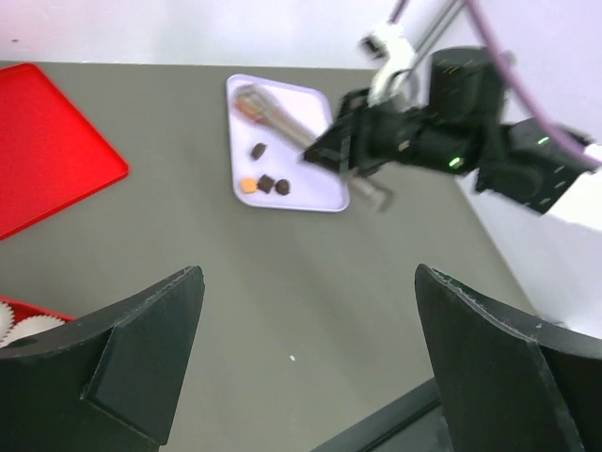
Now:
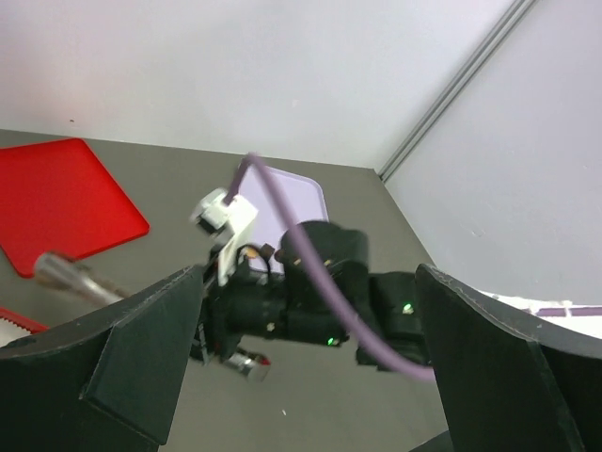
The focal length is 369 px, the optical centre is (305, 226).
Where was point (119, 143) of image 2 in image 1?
[81, 65]
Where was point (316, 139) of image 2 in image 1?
[317, 39]
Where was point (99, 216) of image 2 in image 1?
[68, 159]
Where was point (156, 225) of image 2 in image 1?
[136, 164]
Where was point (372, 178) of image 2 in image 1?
hidden
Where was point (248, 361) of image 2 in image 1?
moved
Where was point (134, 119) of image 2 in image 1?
[91, 32]
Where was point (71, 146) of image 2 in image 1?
[22, 74]
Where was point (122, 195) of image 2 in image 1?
[92, 131]
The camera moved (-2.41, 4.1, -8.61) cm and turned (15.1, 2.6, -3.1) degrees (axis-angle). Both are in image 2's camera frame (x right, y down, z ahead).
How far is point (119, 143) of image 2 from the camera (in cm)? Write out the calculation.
Same point in image 1: (81, 65)
Lens distortion: small
With the camera's turn undone = (81, 65) rotated by (-15.1, -2.6, 3.1) degrees = (82, 157)
Shift in x = 82 - 119 = -37 px
Pixels from centre = 82 - 305 = -223 px
Depth = (focal length * move right - pixels from centre * move ahead) / shift = (369 * (-2.41) - (-223) * (-8.61)) / (-37) = (-889.29 - 1920.03) / (-37) = -2809.32 / (-37) = 75.9 cm
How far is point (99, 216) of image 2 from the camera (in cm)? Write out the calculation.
Same point in image 1: (68, 159)
Lens distortion: small
With the camera's turn undone = (68, 159) rotated by (-15.1, -2.6, 3.1) degrees = (49, 243)
Shift in x = 49 - 99 = -50 px
Pixels from centre = 49 - 305 = -256 px
Depth = (focal length * move right - pixels from centre * move ahead) / shift = (369 * (-2.41) - (-256) * (-8.61)) / (-50) = (-889.29 - 2204.16) / (-50) = -3093.45 / (-50) = 61.9 cm
